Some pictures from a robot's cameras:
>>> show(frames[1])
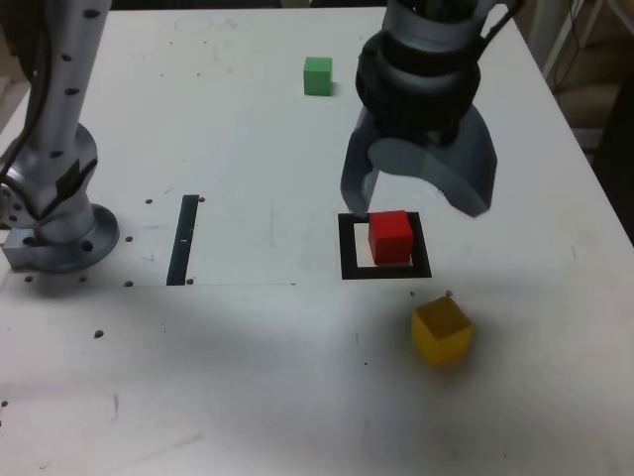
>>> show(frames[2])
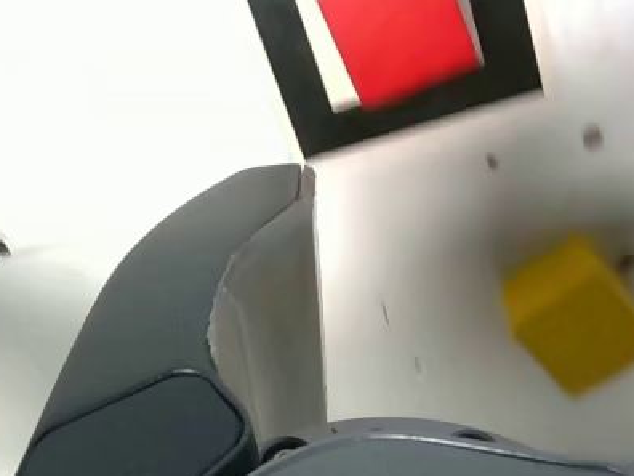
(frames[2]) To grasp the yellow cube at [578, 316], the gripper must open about 4.3cm.
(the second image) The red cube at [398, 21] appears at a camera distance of 19.9cm.
